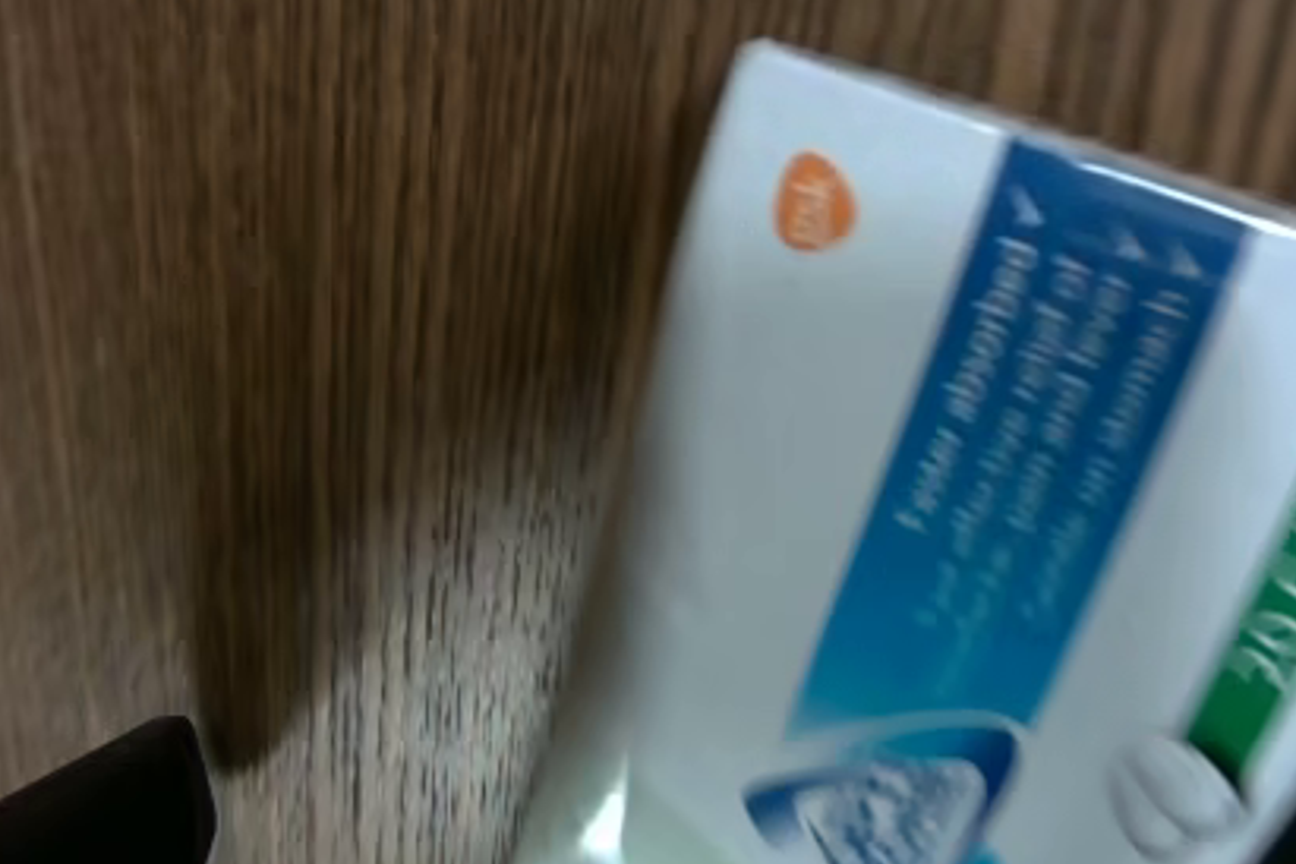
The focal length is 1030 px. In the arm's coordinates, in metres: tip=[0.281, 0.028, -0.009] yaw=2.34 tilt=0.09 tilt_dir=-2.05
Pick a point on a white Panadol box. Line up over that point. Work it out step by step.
White Panadol box: at (1095, 436)
Spot straight below the gripper: (723, 772)
Offset right in the picture ≈ 0.021 m
Offset up in the picture ≈ 0.043 m
Picture right, in the arm's axes = (cos(yaw), sin(yaw)) = (cos(2.34), sin(2.34)) = (-0.696, 0.718)
Picture up, in the arm's axes = (-sin(yaw), cos(yaw)) = (-0.718, -0.696)
Move = offset right · picture right + offset up · picture up = 0.021 · (-0.696, 0.718) + 0.043 · (-0.718, -0.696) = (-0.045, -0.015) m
Goal = tip + move = (0.281, 0.028) + (-0.045, -0.015) = (0.236, 0.013) m
Length of the move = √((-0.045)² + (-0.015)²) = 0.047 m
Already lined up (within 0.02 m)? 0.047 ≥ 0.02, so no
